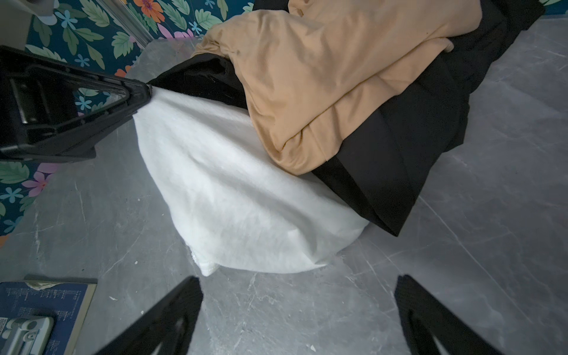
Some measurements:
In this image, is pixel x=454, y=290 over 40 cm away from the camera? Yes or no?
no
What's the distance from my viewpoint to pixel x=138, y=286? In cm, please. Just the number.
29.3
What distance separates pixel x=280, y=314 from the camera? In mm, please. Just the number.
229
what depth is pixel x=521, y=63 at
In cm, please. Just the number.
27.1
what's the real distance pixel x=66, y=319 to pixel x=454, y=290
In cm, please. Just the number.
51.0
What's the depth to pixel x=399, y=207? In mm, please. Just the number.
181
